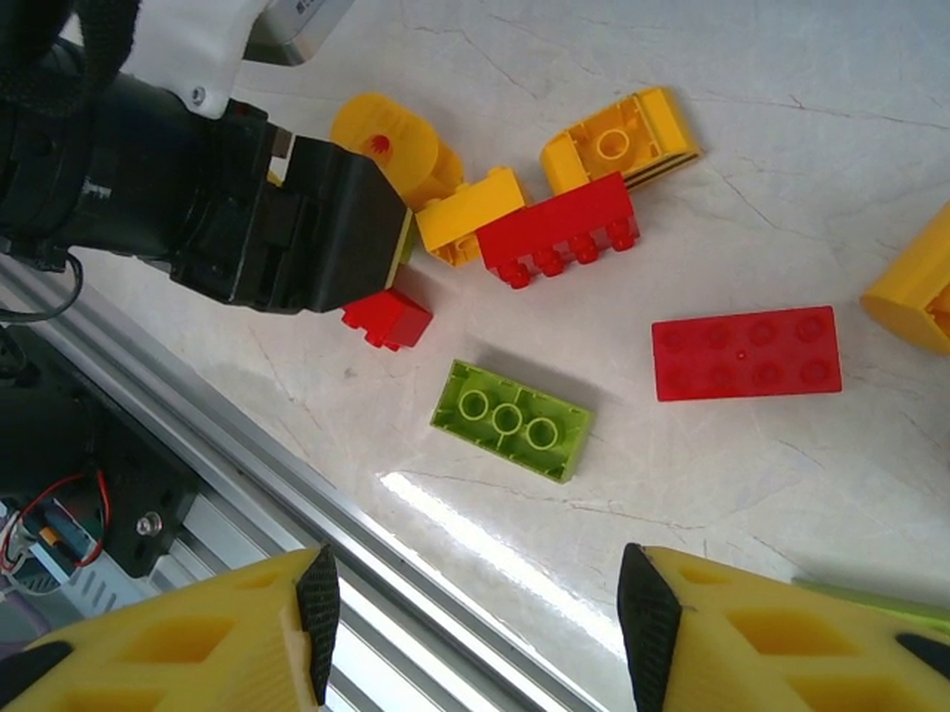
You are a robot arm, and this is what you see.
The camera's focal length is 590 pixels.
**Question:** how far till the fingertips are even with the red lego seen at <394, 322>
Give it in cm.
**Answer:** 17.3 cm

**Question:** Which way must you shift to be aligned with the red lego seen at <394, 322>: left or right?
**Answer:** left

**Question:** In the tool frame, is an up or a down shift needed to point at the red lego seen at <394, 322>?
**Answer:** down

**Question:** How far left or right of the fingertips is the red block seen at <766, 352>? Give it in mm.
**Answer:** right 109 mm

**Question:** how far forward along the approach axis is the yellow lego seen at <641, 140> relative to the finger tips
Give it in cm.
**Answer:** 18.8 cm

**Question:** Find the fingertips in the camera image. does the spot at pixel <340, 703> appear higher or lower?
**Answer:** lower

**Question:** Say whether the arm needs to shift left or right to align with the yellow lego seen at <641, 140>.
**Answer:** right

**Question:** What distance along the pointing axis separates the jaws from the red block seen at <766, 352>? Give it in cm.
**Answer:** 12.7 cm

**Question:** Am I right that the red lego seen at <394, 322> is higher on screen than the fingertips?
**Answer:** yes

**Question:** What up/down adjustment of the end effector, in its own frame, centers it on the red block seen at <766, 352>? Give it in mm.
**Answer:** down 21 mm

